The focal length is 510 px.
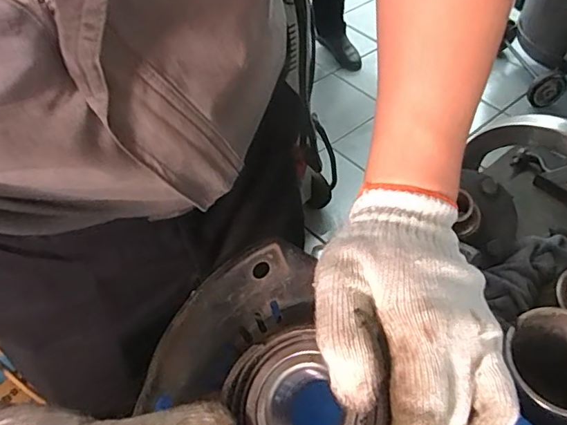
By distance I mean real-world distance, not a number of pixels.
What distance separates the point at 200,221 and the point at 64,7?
0.33 m

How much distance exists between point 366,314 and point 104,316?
0.34 metres

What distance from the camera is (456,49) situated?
0.862ft

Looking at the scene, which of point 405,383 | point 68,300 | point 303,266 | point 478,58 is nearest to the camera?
point 405,383

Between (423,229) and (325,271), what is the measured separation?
0.195 feet

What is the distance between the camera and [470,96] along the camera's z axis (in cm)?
27.3

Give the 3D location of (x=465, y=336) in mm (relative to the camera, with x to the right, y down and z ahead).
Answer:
(87, 59, 233)

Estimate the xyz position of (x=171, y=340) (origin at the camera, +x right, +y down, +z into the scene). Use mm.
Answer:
(-67, 80, 324)

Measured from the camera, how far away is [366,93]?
2.02 metres

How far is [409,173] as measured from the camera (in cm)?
27.1

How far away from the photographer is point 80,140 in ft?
0.87

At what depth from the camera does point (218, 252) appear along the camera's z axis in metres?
0.55

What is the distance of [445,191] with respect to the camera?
0.28m

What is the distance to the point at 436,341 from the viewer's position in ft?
0.73

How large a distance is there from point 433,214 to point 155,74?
167 millimetres

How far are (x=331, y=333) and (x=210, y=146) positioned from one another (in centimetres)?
14.4

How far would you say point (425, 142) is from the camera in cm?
26.9

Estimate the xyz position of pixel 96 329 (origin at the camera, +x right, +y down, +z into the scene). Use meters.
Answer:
(-0.174, 0.112, 0.506)

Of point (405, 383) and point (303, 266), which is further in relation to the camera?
point (303, 266)

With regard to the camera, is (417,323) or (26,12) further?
(417,323)

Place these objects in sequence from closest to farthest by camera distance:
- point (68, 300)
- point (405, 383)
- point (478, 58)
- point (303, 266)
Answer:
point (405, 383)
point (478, 58)
point (303, 266)
point (68, 300)

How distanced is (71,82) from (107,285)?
270mm

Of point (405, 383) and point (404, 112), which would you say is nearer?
point (405, 383)
